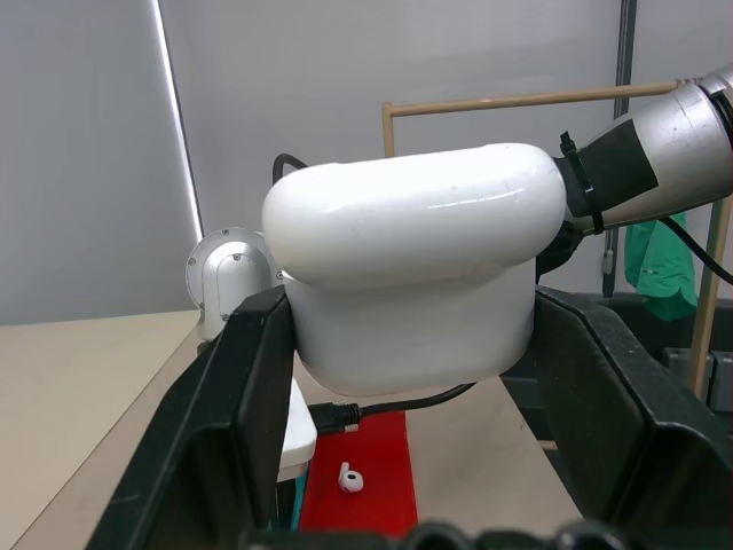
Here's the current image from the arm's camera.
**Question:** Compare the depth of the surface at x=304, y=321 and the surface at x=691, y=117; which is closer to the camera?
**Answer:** the surface at x=304, y=321

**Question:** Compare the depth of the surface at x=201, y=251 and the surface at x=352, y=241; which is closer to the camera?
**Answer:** the surface at x=352, y=241

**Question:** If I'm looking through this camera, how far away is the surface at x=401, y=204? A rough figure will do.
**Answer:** about 0.07 meters

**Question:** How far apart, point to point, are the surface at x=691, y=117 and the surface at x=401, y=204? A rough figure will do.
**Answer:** about 0.26 meters

